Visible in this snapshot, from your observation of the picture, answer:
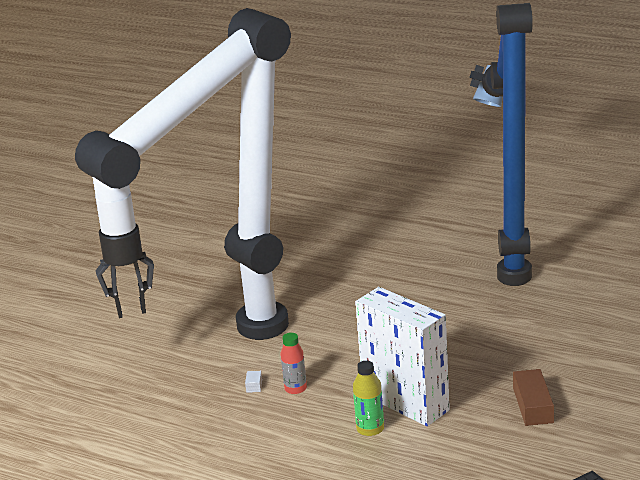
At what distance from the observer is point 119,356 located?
2.81 metres

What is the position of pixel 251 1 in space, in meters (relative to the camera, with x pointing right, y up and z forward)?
(-0.241, 0.840, 4.734)

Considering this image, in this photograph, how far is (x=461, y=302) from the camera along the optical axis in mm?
2886

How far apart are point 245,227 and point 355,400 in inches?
17.99

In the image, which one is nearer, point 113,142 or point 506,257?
point 113,142

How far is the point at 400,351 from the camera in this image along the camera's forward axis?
248.0 centimetres

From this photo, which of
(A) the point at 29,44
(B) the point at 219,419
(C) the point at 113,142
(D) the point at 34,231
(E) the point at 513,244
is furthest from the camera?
(A) the point at 29,44

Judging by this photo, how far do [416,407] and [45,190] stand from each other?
143.1cm

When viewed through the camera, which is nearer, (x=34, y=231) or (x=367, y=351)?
(x=367, y=351)

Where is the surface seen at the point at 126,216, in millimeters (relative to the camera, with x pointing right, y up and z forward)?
(-359, 44, 2496)

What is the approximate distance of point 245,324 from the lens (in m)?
2.81

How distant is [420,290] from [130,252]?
71.7cm

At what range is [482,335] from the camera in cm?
276.8

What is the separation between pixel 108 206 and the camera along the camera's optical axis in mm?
2477

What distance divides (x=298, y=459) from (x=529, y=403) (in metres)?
0.44

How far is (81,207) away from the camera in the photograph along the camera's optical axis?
3429 millimetres

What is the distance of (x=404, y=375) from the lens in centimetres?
250.0
